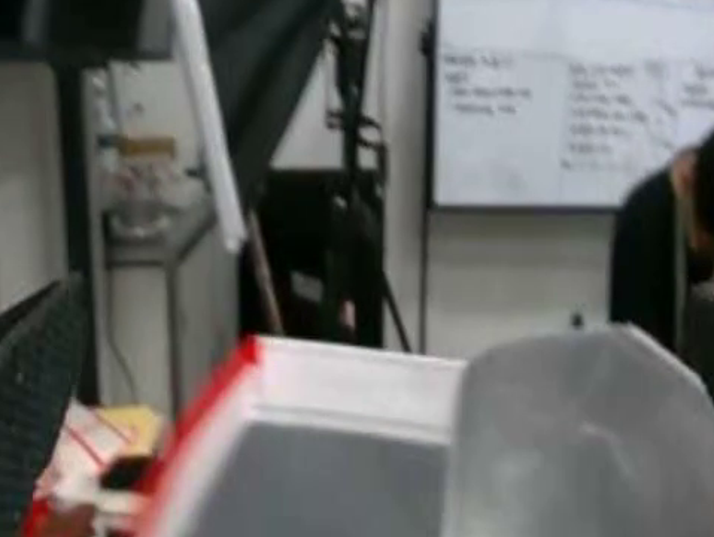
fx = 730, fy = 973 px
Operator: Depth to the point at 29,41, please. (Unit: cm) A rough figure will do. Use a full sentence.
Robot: The distance from the camera to the point at 29,41 is 96 cm.
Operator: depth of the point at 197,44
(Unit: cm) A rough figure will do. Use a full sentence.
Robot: From where the picture was taken, the point at 197,44 is about 112 cm away.
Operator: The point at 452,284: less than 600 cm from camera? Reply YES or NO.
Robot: YES.
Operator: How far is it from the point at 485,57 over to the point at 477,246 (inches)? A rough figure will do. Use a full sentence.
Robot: The point at 485,57 and the point at 477,246 are 20 in apart.
